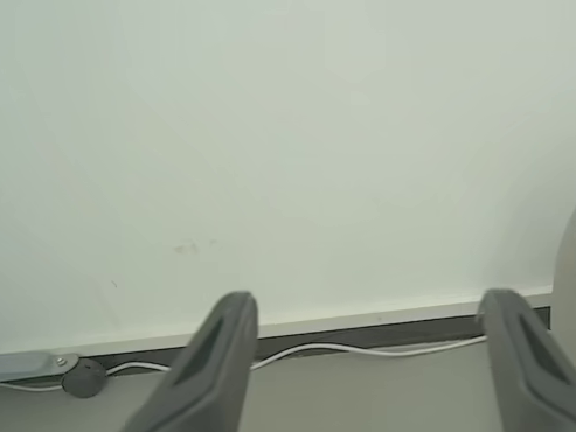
1. Find the distance between the point at (168, 418) and the camera. I need it in meters. Reply in plain English.
About 0.083 m from the camera.
2. Please estimate how far the point at (406, 201) lies from the point at (168, 418). I need it in meters. Reply in plain English.
About 0.606 m apart.
3. Checking: how far is the point at (473, 248) from my camera right now (meters)? Reply in plain English.
I'd say 0.681 m.
4. Measure the straight-line distance from the point at (351, 272) to the point at (85, 185). I need it in meters. Reply in plain English.
Straight line: 0.335 m.
5. If I'm looking through this camera, how far away is the point at (165, 7) (meters)? Reply in plain English.
0.605 m or so.
